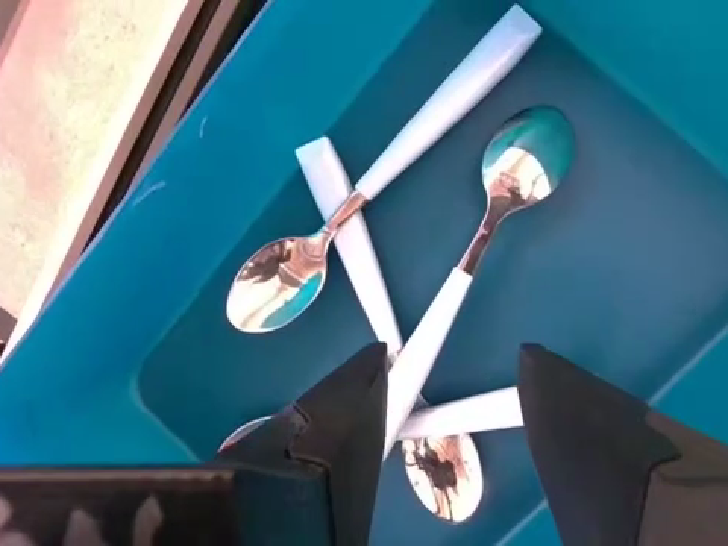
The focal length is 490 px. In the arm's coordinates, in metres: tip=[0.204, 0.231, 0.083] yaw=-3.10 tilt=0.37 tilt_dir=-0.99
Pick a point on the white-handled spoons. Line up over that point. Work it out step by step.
White-handled spoons: pixel (442, 310)
Spot straight below the gripper: (479, 317)
Offset right in the picture ≈ -0.013 m
Offset up in the picture ≈ 0.004 m
Picture right, in the arm's axes = (cos(yaw), sin(yaw)) = (cos(-3.10), sin(-3.10)) = (-0.999, -0.042)
Picture up, in the arm's axes = (-sin(yaw), cos(yaw)) = (0.042, -0.999)
Move = offset right * picture right + offset up * picture up = -0.013 * (-0.999, -0.042) + 0.004 * (0.042, -0.999) = (0.013, -0.003) m
Target = tip + move = (0.204, 0.231) + (0.013, -0.003) = (0.217, 0.228) m
Distance to move = sqrt(0.013^2 + (-0.003)^2) = 0.013 m
Lined up before the move (within 0.02 m)? 0.013 < 0.02, so yes
